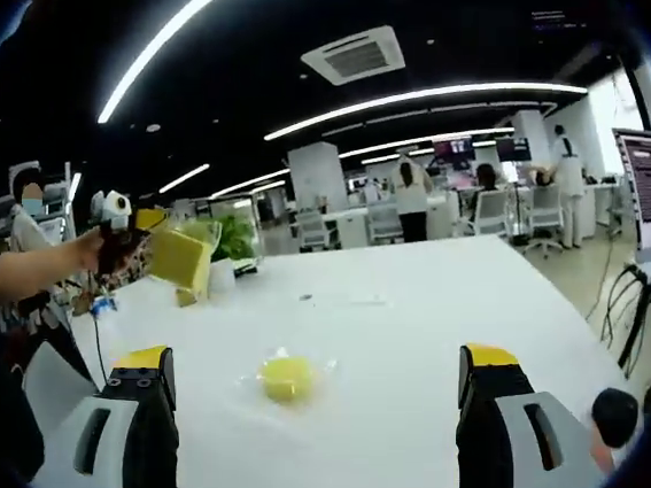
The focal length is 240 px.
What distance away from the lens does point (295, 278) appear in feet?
3.033

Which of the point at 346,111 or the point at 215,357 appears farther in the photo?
the point at 346,111

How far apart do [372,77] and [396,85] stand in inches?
20.64

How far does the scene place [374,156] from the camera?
5.812 metres

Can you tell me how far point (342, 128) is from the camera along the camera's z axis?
16.553 ft

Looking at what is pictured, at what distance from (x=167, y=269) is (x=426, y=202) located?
2736 mm

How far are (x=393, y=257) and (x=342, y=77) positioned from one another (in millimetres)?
2442

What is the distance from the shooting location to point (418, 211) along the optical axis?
8.633 feet

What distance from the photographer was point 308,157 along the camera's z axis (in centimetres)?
567.1

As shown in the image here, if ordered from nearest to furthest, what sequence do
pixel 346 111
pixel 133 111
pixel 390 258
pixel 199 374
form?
pixel 199 374
pixel 390 258
pixel 133 111
pixel 346 111

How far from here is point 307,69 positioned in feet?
8.339

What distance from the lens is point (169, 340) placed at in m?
0.529

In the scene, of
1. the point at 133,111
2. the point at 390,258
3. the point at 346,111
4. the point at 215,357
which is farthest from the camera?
the point at 346,111

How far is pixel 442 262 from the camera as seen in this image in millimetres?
753

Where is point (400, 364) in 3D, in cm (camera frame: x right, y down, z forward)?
(12.1, 19.2, 34.1)

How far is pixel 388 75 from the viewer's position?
2832 millimetres

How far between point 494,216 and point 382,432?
8.153 feet

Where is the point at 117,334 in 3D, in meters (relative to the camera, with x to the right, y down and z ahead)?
(-0.720, 0.320, 0.569)

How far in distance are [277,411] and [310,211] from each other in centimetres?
337.1

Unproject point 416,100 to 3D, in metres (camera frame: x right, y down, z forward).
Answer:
(1.829, -2.843, 3.983)

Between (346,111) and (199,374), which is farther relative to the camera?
(346,111)

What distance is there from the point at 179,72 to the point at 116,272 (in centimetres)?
286.5

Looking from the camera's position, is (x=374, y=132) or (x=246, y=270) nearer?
(x=246, y=270)
